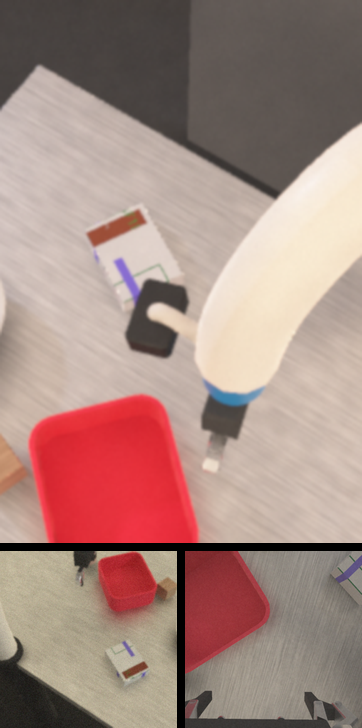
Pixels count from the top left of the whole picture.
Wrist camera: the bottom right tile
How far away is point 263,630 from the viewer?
25.2 cm

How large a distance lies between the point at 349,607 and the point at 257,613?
0.502 ft

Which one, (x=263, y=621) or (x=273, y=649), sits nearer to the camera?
(x=263, y=621)

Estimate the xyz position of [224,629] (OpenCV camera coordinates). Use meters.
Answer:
(-0.083, -0.017, 0.247)

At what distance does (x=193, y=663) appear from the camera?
0.231m

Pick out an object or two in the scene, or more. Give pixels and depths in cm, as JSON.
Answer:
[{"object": "bin", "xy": [202, 606], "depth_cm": 24.1}]

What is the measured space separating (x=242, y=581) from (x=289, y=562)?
0.081 metres

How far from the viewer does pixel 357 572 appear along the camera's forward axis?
8.52 inches

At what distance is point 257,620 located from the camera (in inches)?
9.70

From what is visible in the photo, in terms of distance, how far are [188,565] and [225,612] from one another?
8.3 centimetres

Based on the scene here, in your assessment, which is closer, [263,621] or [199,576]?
[263,621]

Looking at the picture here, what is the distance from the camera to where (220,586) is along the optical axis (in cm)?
23.8

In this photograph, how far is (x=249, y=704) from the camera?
269mm

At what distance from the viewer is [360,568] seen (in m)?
0.216

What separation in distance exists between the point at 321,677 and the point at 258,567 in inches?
8.41

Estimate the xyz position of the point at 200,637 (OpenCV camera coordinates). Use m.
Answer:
(-0.124, -0.003, 0.248)

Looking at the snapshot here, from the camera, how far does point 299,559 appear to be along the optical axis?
0.782 ft
